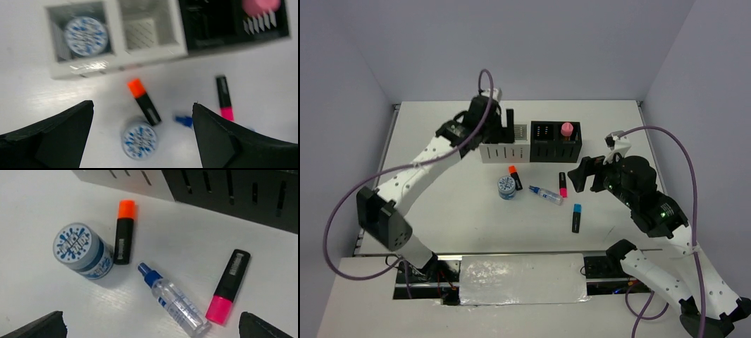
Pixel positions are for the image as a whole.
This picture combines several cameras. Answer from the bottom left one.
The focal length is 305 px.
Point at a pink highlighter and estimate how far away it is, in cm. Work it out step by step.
Position in the image: (227, 286)
Opposite edges: (214, 322), (243, 251)
Size in pixels = √((243 − 214)² + (322 − 251)²) = 77 px
Real size ≈ 10.5 cm
Distance from the camera = focal length × real size ÷ size in pixels = 305 × 10.5 ÷ 77 = 41.6 cm
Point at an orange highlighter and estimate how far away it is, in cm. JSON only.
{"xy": [124, 230], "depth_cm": 46.7}
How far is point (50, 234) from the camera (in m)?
0.522
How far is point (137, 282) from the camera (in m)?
0.452
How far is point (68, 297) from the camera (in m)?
0.476
